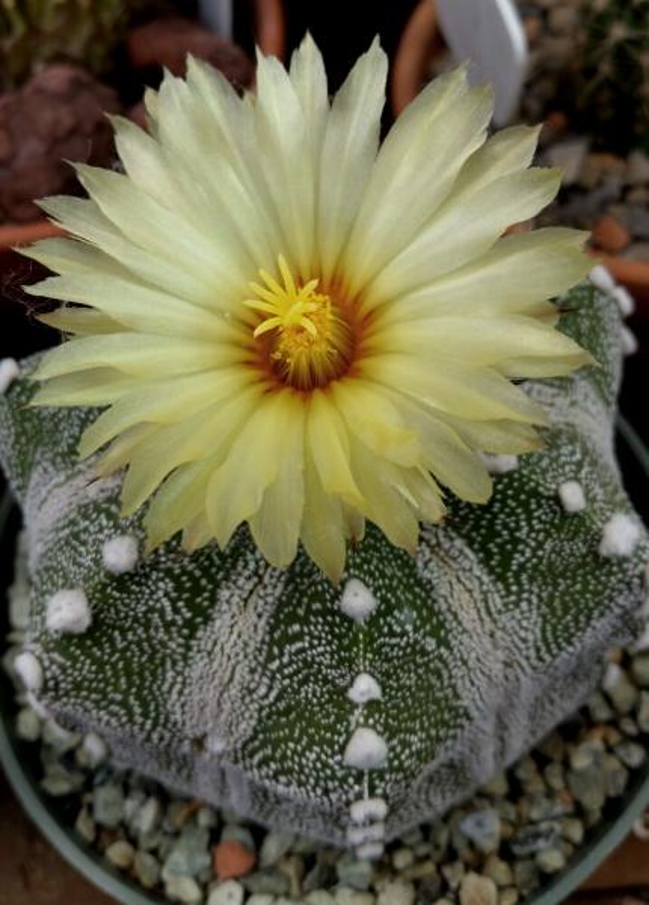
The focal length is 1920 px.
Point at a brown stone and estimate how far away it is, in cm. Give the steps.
Position in the image: (186, 42)
Edges: (129, 35), (251, 64)
Size in the image = sqrt((251 - 129)^2 + (64 - 35)^2) = 125 px
Physical size: about 2.1 cm
Distance from the camera = focal length * physical size / size in the image = 1920 * 2.1 / 125 = 32.3 cm
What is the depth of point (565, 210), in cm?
32.5
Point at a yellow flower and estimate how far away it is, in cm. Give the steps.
Position in the image: (305, 305)
Edges: (38, 395), (581, 237)
Size in the image = sqrt((581 - 38)^2 + (395 - 237)^2) = 566 px
Physical size: about 5.9 cm
Distance from the camera = focal length * physical size / size in the image = 1920 * 5.9 / 566 = 20.0 cm
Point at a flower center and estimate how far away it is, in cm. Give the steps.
Position in the image: (301, 331)
Edges: (264, 270), (331, 380)
Size in the image = sqrt((331 - 264)^2 + (380 - 270)^2) = 129 px
Physical size: about 1.4 cm
Distance from the camera = focal length * physical size / size in the image = 1920 * 1.4 / 129 = 20.8 cm
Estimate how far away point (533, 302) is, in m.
0.196
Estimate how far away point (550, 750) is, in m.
0.278
